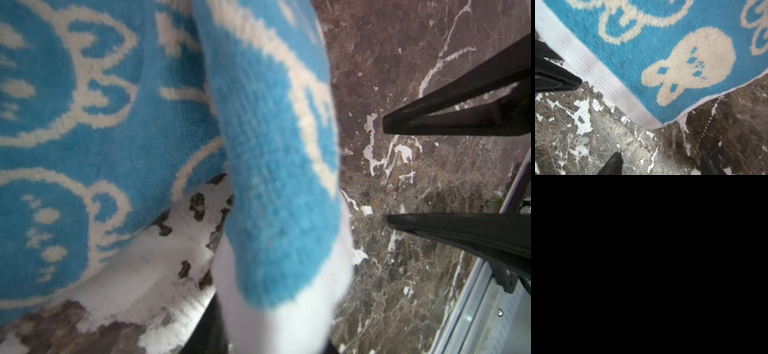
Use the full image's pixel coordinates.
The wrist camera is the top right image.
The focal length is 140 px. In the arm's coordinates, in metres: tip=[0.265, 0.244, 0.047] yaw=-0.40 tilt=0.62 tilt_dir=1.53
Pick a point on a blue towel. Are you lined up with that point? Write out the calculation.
Blue towel: pixel (677, 33)
Spot straight below the gripper: (668, 142)
Gap right in the image ~ 0.015 m
Gap up in the image ~ 0.078 m
Image right, in the arm's axes = (cos(yaw), sin(yaw)) = (cos(-0.40), sin(-0.40)) = (0.921, -0.389)
Image up, in the arm's axes = (-sin(yaw), cos(yaw)) = (0.389, 0.921)
Move = gap right * image right + gap up * image up = 0.015 * (0.921, -0.389) + 0.078 * (0.389, 0.921) = (0.044, 0.066) m
Goal = tip + move = (0.265, 0.244) + (0.044, 0.066) = (0.309, 0.310) m
Distance to move = sqrt(0.044**2 + 0.066**2) = 0.079 m
Lined up (within 0.02 m)? 0.079 >= 0.02, so no
